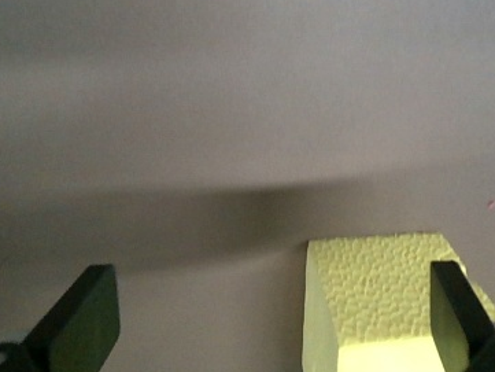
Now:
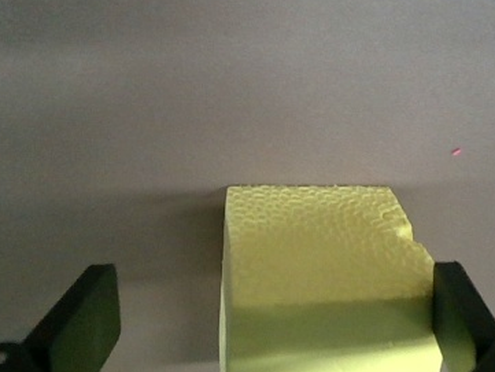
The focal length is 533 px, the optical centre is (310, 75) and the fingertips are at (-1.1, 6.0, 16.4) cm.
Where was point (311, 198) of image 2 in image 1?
[378, 247]
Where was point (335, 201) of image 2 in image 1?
[399, 248]
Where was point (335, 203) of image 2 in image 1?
[399, 251]
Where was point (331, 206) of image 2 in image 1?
[397, 254]
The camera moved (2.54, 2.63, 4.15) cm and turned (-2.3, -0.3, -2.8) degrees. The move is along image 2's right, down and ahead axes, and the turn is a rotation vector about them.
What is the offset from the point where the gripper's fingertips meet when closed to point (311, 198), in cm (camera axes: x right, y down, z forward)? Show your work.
Match in image 1: (378, 247)
Lens distortion: small
With the camera's turn undone = (378, 247) rotated by (2.3, 0.3, 2.8) degrees = (372, 227)
Shift in x = 372 - 311 = 61 px
Pixels from centre = 372 - 310 = 62 px
Depth = (focal length × move right - pixels from centre × move ahead) / shift = (533 × 2.54 - 62 × 4.15) / 61 = (1353.82 - 257.3) / 61 = 1096.52 / 61 = 18.0 cm
Right of the camera = (x - centre x) × depth / focal length = (311 - 310) × 18.0 / 533 = 0.0 cm
Down from the camera = (y - centre y) × depth / focal length = (198 - 75) × 18.0 / 533 = 4.2 cm
Offset = (right, down, depth) - fingertips = (0.0, 4.2, 18.0) - (-1.1, 6.0, 16.4) = (1.1, -1.8, 1.6) cm
Between the fingers? no
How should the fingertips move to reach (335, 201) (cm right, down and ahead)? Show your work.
Match in image 1: (399, 248)
Lens distortion: small
With the camera's turn undone = (399, 248) rotated by (2.3, 0.3, 2.8) degrees = (393, 229)
Shift in x = 393 - 335 = 58 px
Pixels from centre = 393 - 310 = 83 px
Depth = (focal length × move right - pixels from centre × move ahead) / shift = (533 × 2.54 - 83 × 4.15) / 58 = (1353.82 - 344.45) / 58 = 1009.37 / 58 = 17.4 cm
Right of the camera = (x - centre x) × depth / focal length = (335 - 310) × 17.4 / 533 = 0.8 cm
Down from the camera = (y - centre y) × depth / focal length = (201 - 75) × 17.4 / 533 = 4.1 cm
Offset = (right, down, depth) - fingertips = (0.8, 4.1, 17.4) - (-1.1, 6.0, 16.4) = (1.9, -1.9, 1.0) cm
Between the fingers? maybe
